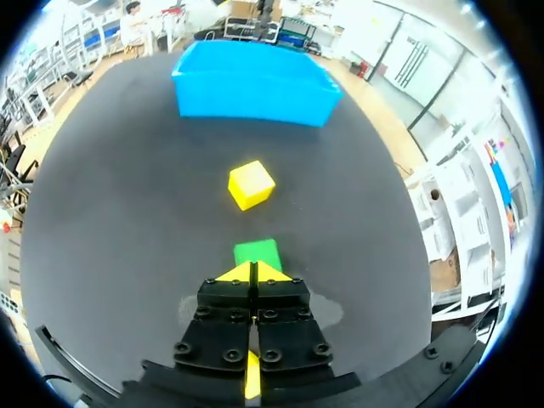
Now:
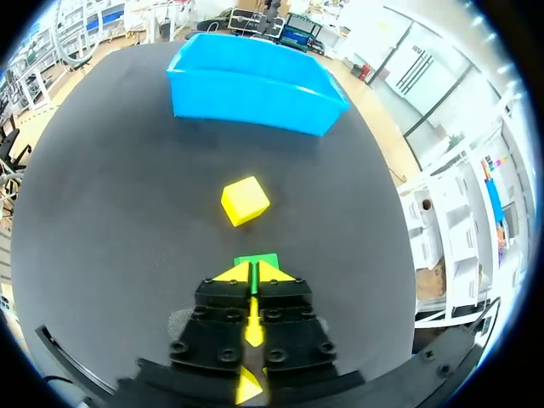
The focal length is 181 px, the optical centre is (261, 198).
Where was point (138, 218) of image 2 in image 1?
[149, 209]
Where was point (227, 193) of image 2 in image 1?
[234, 177]
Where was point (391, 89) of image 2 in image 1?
[390, 84]
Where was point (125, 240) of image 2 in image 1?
[136, 231]
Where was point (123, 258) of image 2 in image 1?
[134, 248]
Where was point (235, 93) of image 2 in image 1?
[235, 91]
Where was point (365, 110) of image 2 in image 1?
[366, 106]
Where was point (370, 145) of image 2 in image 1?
[370, 134]
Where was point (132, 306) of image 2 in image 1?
[141, 295]
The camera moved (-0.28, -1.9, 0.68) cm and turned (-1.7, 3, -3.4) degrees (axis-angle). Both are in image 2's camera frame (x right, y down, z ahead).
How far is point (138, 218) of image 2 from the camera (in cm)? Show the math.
In image 1: (149, 209)
Lens distortion: too large to triangulate
Depth ~ 13.9 cm
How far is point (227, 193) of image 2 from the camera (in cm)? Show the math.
In image 1: (234, 177)
Lens distortion: small
Without the rotation = (234, 177) rotated by (1.7, -3, 3.4) degrees = (226, 169)
Parallax in y = 169 - 193 = -24 px
Pixels from centre = 169 - 198 = -29 px
Depth = (focal length * move down - pixels from centre * move ahead) / parallax = (181 * (-1.9) - (-29) * 0.68) / (-24) = (-343.9 - (-19.72)) / (-24) = -324.18 / (-24) = 13.5 cm
